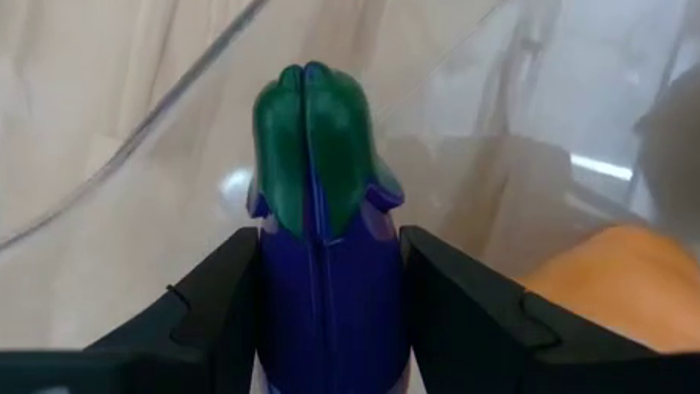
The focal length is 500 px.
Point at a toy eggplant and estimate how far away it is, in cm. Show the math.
Location: (325, 193)
Edge pixels: (262, 251), (399, 246)
Apparent size = sqrt((399 - 262)**2 + (251 - 246)**2) = 137 px
Actual size ~ 2.4 cm
Depth = focal length * actual size / apparent size = 500 * 2.4 / 137 = 8.8 cm
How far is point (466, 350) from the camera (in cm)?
7.2
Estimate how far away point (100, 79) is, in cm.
18.3
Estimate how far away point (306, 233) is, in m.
0.082
